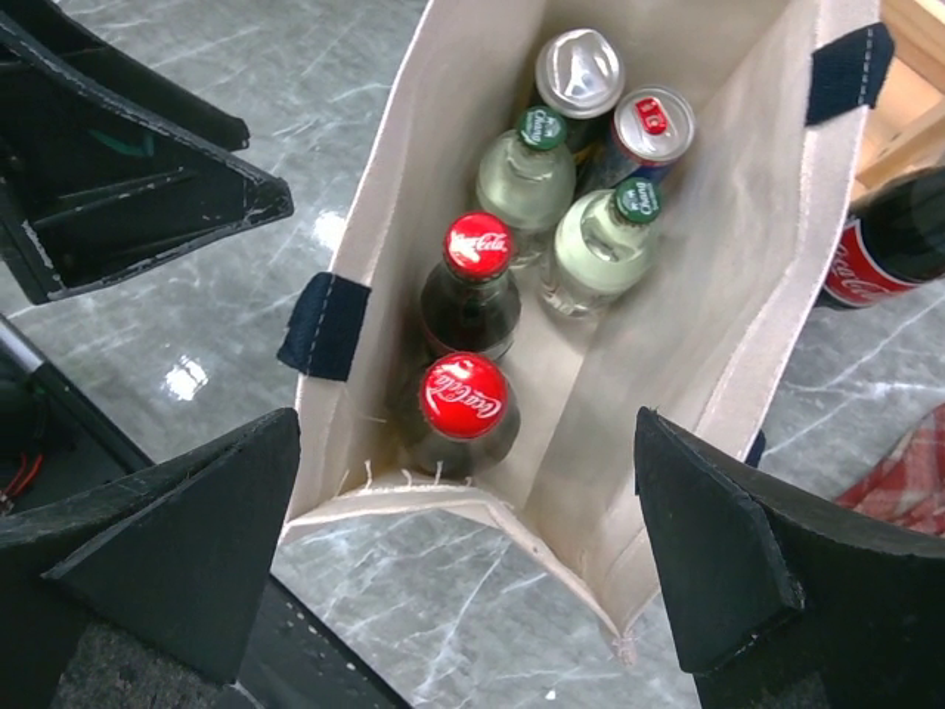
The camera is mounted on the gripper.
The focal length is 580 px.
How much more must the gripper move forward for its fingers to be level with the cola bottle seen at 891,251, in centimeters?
15.9 cm
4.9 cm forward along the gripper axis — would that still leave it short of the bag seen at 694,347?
Yes
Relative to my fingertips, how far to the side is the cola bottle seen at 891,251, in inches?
Right: 8.8 in
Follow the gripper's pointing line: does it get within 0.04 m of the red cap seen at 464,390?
Yes
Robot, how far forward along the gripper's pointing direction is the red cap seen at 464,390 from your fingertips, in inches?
0.9 in
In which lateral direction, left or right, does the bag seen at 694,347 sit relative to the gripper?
Right
